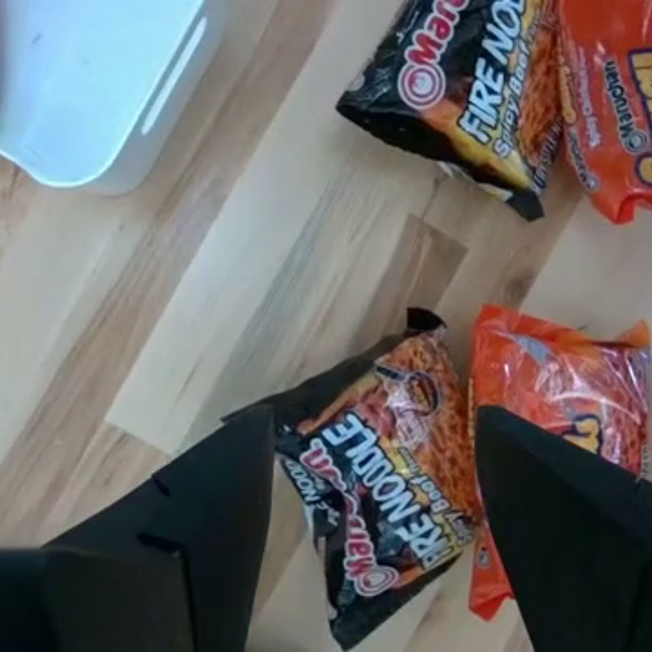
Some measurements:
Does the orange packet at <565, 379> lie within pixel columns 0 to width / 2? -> no
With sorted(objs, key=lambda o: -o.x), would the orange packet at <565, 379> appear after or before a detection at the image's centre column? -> before
